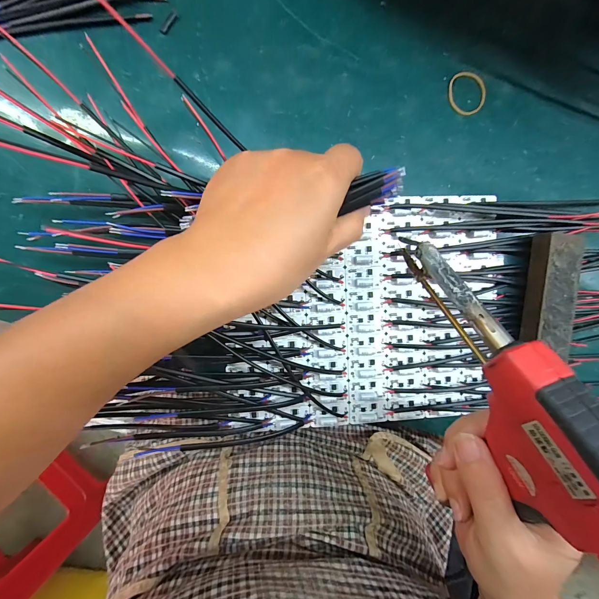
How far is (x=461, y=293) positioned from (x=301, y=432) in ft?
0.759

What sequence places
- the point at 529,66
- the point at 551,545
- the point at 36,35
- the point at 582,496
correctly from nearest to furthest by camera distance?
the point at 582,496
the point at 551,545
the point at 36,35
the point at 529,66

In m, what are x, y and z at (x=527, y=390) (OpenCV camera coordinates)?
(0.110, 0.044, 0.136)

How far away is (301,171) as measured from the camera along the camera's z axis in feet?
0.475

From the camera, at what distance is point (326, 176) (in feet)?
0.479

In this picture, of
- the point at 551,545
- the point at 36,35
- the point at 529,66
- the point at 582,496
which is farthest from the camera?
the point at 529,66

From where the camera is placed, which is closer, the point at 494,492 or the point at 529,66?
the point at 494,492

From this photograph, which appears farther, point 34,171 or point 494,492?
point 34,171

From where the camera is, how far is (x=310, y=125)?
238 mm

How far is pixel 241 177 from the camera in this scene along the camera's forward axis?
0.491ft

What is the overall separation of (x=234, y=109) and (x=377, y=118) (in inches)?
4.74

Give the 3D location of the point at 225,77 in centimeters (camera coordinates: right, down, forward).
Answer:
(-6.0, -18.1, 23.2)

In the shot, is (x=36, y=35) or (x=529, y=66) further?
(x=529, y=66)

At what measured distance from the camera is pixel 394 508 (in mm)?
284

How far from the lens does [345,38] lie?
0.239 meters

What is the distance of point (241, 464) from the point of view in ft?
0.948

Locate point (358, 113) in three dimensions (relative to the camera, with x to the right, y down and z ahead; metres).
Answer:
(0.050, -0.158, 0.242)

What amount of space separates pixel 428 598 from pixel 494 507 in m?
0.117

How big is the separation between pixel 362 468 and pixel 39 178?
0.410 meters

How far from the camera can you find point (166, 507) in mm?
281

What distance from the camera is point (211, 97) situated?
0.232 m

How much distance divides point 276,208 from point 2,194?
9.33 inches

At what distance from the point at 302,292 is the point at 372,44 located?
21.9 centimetres
